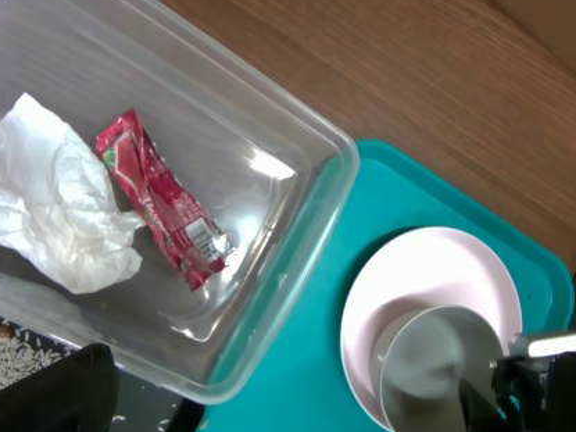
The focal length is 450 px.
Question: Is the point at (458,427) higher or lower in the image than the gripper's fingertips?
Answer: lower

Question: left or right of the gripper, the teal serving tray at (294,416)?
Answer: left

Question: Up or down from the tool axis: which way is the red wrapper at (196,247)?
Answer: down

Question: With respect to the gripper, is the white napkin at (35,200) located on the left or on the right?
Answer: left

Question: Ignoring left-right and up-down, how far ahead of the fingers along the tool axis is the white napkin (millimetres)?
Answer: 187

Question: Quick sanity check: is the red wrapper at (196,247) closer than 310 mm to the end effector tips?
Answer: yes

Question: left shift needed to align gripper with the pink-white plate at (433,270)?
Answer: no

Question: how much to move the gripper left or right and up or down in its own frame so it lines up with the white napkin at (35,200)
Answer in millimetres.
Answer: 191 left and 48 down

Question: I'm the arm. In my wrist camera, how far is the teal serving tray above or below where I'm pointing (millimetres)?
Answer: 245 down

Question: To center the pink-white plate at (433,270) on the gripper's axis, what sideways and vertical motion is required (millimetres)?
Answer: 91 right and 163 down

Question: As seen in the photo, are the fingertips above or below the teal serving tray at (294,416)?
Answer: above

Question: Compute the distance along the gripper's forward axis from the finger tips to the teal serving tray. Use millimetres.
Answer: 188

